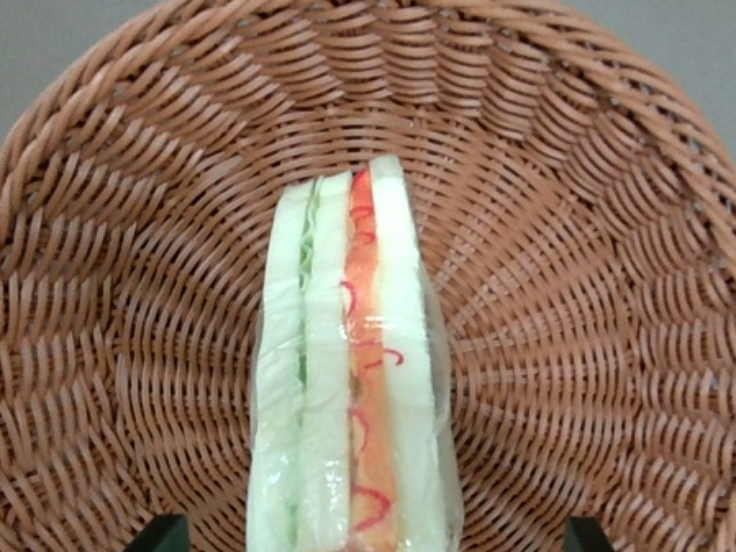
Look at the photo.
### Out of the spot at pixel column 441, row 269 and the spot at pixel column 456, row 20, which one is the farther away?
spot at pixel column 441, row 269

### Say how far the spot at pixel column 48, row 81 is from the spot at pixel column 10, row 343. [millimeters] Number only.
111

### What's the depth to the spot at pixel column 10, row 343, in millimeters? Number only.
239

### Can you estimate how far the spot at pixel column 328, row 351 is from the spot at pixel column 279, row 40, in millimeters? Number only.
113

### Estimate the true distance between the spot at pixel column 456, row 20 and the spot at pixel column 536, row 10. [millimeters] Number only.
26

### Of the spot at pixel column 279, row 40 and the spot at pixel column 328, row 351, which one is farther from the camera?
spot at pixel column 279, row 40

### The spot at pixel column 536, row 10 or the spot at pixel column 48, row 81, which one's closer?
spot at pixel column 536, row 10

